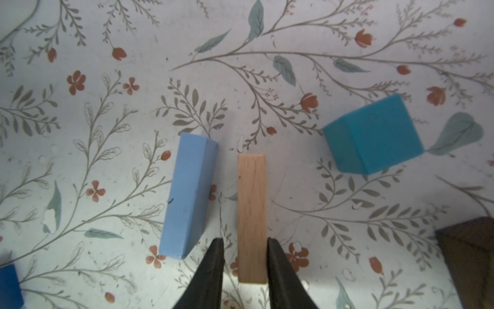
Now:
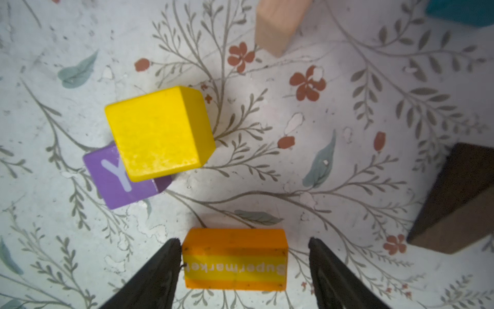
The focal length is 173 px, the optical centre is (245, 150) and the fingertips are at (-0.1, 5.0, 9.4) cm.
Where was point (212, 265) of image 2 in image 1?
out of view
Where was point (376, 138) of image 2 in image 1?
[371, 264]
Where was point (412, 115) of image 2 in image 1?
[384, 232]
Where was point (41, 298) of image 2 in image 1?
out of view
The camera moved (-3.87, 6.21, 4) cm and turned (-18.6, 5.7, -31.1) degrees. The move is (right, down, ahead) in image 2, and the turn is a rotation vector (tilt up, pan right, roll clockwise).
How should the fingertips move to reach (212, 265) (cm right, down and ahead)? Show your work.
Match in image 1: out of view, so can't triangulate
Depth ≈ 9.4 cm
Right of the camera ≈ -1.8 cm
Down from the camera ≈ 5.9 cm
Offset = (right, down, depth) - fingertips = (-1.8, 5.9, 9.4) - (-0.1, 5.0, 9.4) = (-1.7, 0.9, 0.0) cm
Would the fingertips close on that exact spot? yes
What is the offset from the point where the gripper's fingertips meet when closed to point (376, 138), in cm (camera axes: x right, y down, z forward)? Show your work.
Match in image 1: (371, 264)
Lens distortion: small
Without the rotation = (371, 264) rotated by (18.6, -5.7, 31.1) degrees = (282, 227)
Disparity in x = 282 - 376 = -94 px
Pixels from centre = 282 - 245 = 37 px
Depth = (focal length · move right - pixels from centre · move ahead) / disparity = (173 · (-3.87) - 37 · 4) / (-94) = (-669.51 - 148) / (-94) = -817.51 / (-94) = 8.7 cm
Right of the camera = (x - centre x) · depth / focal length = (376 - 245) · 8.7 / 173 = 6.6 cm
Down from the camera = (y - centre y) · depth / focal length = (138 - 150) · 8.7 / 173 = -0.6 cm
Offset = (right, down, depth) - fingertips = (6.6, -0.6, 8.7) - (-0.1, 5.0, 9.4) = (6.7, -5.6, -0.7) cm
Would the fingertips close on that exact spot? no
